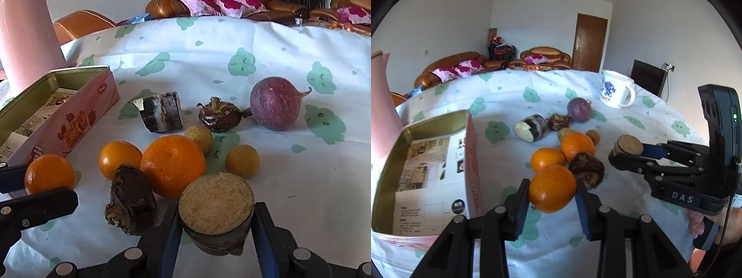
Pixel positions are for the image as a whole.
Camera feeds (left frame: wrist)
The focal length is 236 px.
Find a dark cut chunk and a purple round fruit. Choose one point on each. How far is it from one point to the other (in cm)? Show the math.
Dark cut chunk: at (161, 111), depth ≈ 21.3 cm
Purple round fruit: at (274, 103), depth ≈ 19.9 cm
Difference across the image ≈ 10.2 cm
Depth difference = 21.3 - 19.9 = 1.4 cm
Total distance = √(difference across the image² + depth difference²) = √(10.2² + 1.4²) = 10.3 cm
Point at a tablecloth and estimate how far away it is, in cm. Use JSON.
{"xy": [366, 191], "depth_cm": 16.0}
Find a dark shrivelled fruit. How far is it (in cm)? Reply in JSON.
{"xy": [132, 205], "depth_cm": 12.9}
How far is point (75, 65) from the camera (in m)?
0.42
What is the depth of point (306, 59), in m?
0.32
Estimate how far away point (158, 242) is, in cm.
8.6
